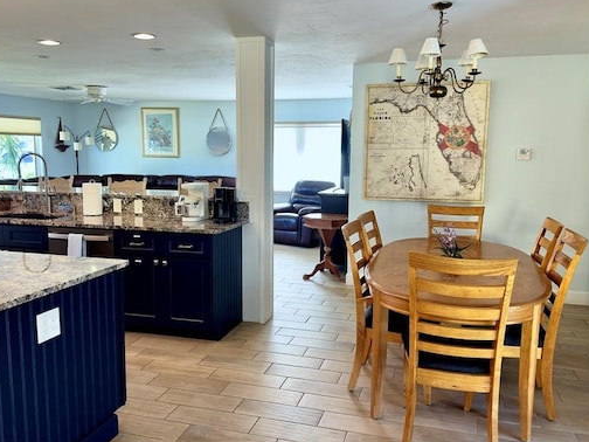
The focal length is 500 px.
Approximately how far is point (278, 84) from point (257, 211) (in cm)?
325

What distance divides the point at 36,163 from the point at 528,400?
8833 millimetres

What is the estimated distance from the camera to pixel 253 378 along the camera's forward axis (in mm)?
3221

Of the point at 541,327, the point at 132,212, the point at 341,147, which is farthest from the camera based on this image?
the point at 341,147

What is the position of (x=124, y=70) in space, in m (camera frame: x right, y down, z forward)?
(-1.92, -1.70, 5.64)

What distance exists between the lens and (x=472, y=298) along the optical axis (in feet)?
7.74

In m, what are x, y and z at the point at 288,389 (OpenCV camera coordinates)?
(-0.04, 1.03, 3.07)

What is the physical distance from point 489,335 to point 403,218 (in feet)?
9.44

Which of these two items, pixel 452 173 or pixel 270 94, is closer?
pixel 270 94

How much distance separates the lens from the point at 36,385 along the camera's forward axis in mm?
2003

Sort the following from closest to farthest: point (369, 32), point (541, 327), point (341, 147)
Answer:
point (541, 327) < point (369, 32) < point (341, 147)

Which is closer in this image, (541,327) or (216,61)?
(541,327)

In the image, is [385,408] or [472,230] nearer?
[385,408]

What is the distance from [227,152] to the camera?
30.5 feet

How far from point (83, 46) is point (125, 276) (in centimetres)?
202

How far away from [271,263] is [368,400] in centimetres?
162

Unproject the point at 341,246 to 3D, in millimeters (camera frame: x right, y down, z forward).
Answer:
(572, 304, 6105)

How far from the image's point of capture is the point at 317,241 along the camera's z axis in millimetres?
7682

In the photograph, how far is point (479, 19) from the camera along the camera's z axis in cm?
329

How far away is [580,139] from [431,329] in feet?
10.9

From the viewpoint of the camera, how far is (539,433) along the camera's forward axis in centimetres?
265

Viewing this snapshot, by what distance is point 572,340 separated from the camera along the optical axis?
391cm

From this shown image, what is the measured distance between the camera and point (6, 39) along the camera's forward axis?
3992 mm
